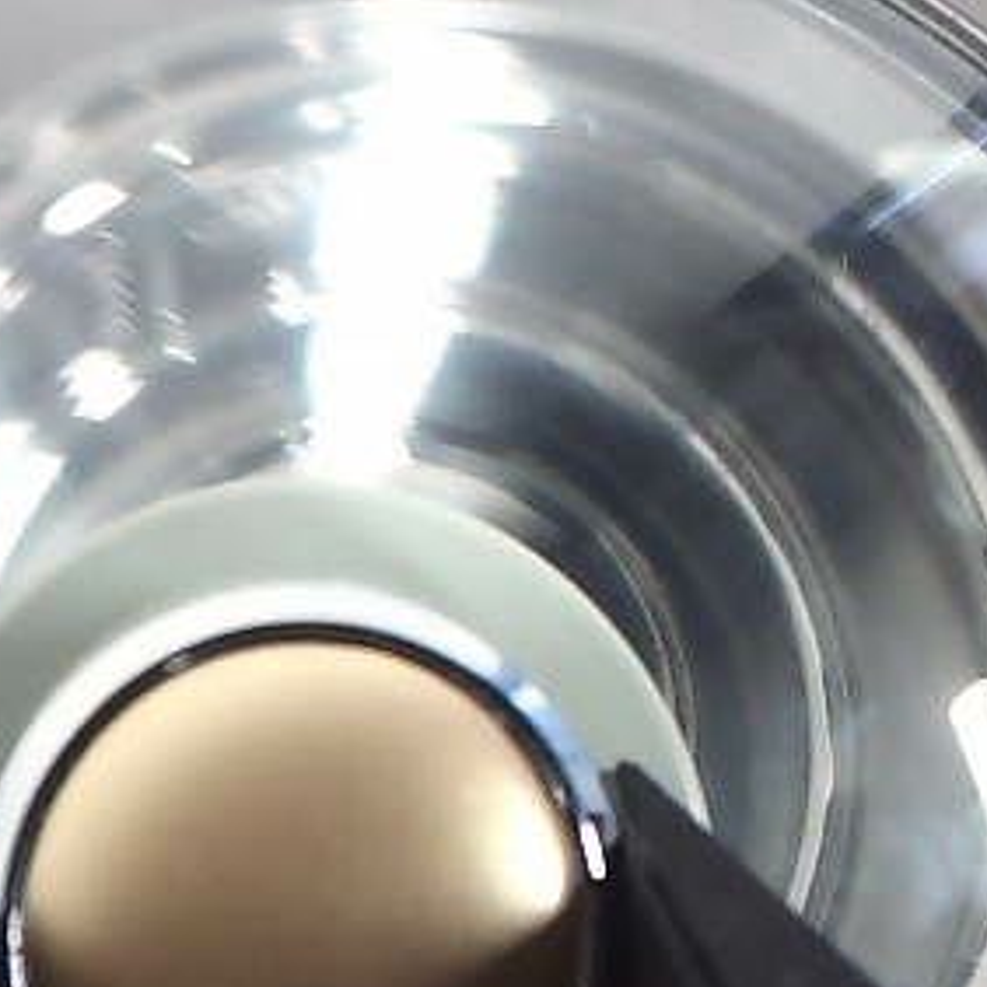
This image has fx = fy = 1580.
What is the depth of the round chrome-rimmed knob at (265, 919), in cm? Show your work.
Real size ≈ 3.9 cm
Endpoints: (8, 932), (592, 903)
Apparent size = √((592 - 8)² + (932 - 903)²) = 585 px
Depth = focal length × real size / apparent size = 1580 × 3.9 / 585 = 10.5 cm
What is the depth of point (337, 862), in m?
0.106
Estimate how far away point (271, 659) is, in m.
0.110
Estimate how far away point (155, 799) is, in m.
0.107
